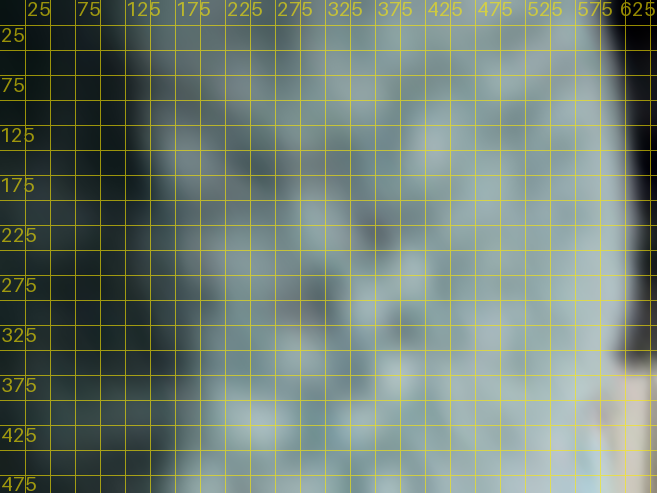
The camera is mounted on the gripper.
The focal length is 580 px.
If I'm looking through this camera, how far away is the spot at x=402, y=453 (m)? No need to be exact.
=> About 0.05 metres from the camera.
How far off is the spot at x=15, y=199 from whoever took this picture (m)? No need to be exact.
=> It's roughly 0.03 metres from the lens.
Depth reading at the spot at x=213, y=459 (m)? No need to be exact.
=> 0.04 metres or so.
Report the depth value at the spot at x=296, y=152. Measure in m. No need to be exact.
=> Around 0.04 metres.
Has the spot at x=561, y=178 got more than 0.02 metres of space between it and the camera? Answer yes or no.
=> Yes
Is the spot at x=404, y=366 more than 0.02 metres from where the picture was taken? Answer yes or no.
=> Yes
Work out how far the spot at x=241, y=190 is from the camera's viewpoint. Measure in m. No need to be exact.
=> Maybe 0.04 metres.
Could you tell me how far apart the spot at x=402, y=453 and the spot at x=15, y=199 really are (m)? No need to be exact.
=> Close to 0.03 metres.
